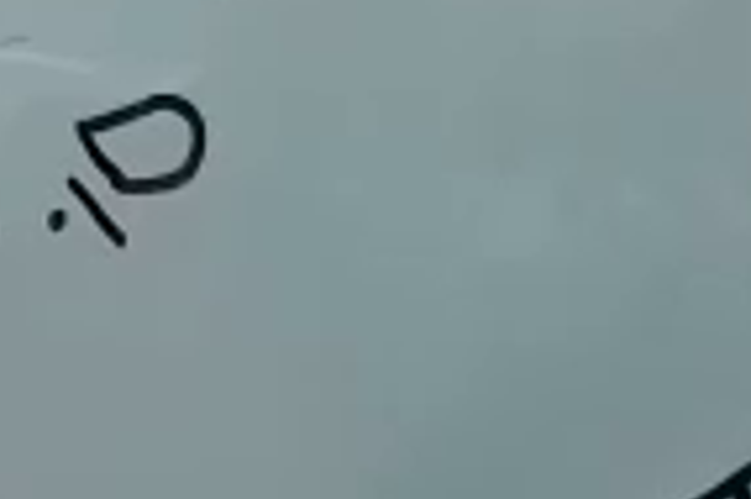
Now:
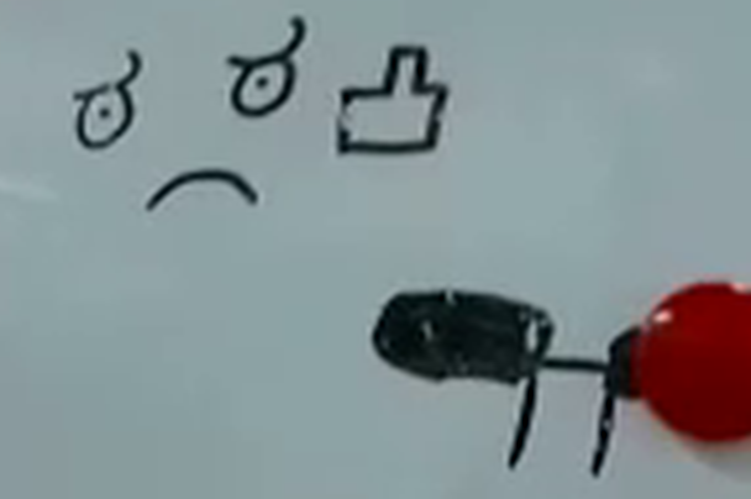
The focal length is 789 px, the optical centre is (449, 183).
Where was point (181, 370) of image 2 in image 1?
out of view
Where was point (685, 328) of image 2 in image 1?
out of view
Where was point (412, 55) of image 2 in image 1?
out of view
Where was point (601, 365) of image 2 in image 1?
out of view
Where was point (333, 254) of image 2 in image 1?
out of view
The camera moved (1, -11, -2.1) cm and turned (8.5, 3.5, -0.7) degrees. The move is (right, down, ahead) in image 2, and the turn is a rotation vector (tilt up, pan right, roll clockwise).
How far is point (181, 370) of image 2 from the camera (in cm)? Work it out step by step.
In image 1: out of view, so can't triangulate
Depth by eye ≈ 17.2 cm
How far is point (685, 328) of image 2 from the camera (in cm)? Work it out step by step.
In image 1: out of view, so can't triangulate
Depth by eye ≈ 14.0 cm
